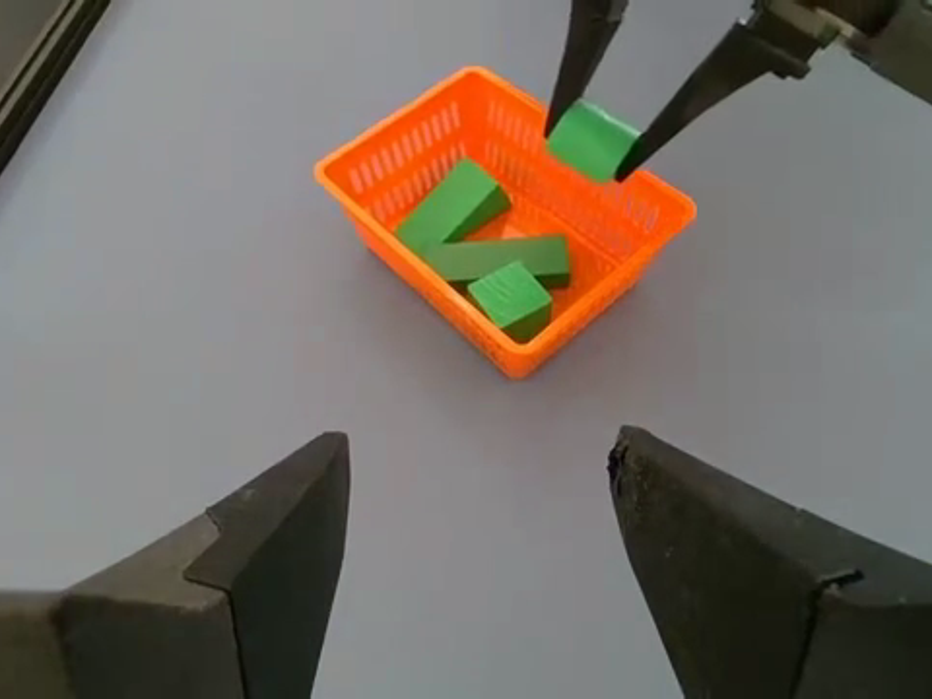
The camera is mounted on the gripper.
In the tool frame, the block located at (593,140) is offset from the fingertips by 5.9 cm to the right, 5.0 cm up and 17.5 cm forward.
